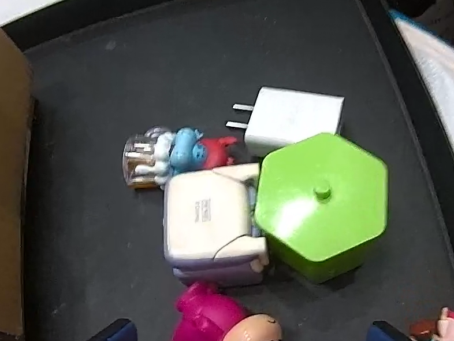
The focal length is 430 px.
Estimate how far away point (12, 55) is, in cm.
22.9
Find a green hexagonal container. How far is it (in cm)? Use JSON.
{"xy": [321, 201], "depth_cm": 16.4}
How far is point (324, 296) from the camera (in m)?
0.194
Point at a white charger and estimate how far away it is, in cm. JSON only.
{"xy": [283, 117], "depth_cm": 21.4}
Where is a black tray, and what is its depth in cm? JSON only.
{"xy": [174, 44], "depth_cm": 27.4}
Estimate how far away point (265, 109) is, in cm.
21.8
